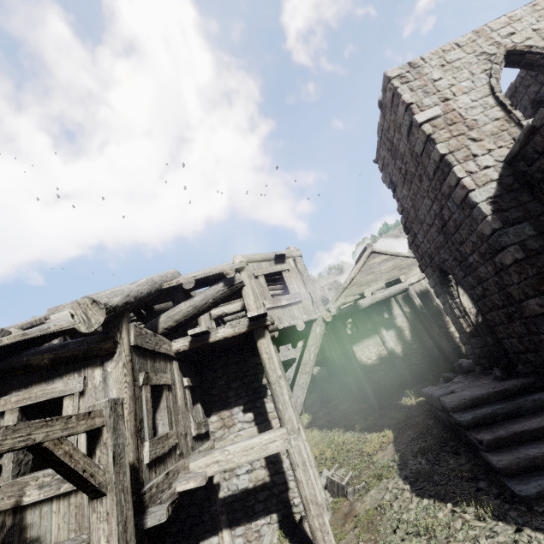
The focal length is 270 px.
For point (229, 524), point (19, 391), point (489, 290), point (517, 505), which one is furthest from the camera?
point (489, 290)

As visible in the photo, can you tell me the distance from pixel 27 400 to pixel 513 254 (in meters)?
10.0

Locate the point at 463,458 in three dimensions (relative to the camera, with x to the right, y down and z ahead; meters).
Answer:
(5.02, 4.91, 7.22)

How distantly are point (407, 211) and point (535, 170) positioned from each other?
16.9 feet

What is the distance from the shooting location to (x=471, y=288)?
348 inches

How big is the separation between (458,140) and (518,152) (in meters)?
1.48

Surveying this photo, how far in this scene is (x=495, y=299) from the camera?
7.81 m

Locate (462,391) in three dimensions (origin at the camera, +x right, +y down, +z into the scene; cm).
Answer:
(588, 369, 849)

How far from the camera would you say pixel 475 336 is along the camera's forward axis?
10.2 m

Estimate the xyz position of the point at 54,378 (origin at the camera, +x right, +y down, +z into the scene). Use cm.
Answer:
(-367, 179, 461)

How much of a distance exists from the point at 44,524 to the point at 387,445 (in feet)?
32.4

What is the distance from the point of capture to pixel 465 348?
36.2ft

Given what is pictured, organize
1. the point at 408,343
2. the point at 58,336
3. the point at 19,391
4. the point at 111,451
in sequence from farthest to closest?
1. the point at 408,343
2. the point at 58,336
3. the point at 19,391
4. the point at 111,451

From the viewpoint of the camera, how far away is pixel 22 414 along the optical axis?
4432mm

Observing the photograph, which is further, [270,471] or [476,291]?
[476,291]

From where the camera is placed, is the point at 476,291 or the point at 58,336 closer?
the point at 58,336

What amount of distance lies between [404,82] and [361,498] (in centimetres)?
1235

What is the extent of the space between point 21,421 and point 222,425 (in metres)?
5.18

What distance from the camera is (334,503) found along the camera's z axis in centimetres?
781

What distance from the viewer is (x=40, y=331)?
13.8ft

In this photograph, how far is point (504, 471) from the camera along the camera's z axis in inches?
224

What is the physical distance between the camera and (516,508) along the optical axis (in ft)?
16.7

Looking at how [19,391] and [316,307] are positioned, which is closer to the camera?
[19,391]
